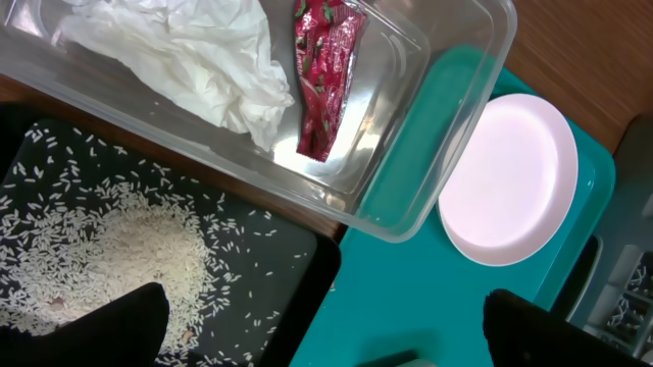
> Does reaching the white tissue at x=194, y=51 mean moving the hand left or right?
For the white tissue at x=194, y=51, it's left.
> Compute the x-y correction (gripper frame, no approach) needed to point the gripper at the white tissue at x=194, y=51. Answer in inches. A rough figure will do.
Aligning the claw with the white tissue at x=194, y=51 in the tool frame takes 4 in left and 2 in up.
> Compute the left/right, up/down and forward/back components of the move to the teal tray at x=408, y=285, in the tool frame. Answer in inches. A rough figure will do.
Using the gripper's own axes, the move from the fingertips to the teal tray at x=408, y=285 is 3 in right, 7 in down and 8 in forward.
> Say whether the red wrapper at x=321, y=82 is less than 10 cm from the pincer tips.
no
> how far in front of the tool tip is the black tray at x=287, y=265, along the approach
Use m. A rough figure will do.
Roughly 0.18 m ahead of the tips.
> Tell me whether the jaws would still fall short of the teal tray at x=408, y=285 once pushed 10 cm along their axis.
yes
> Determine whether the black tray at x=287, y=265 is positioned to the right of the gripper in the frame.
no
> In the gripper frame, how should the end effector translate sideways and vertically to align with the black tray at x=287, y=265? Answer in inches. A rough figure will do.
The alignment correction needed for the black tray at x=287, y=265 in the gripper frame is 2 in left and 5 in down.
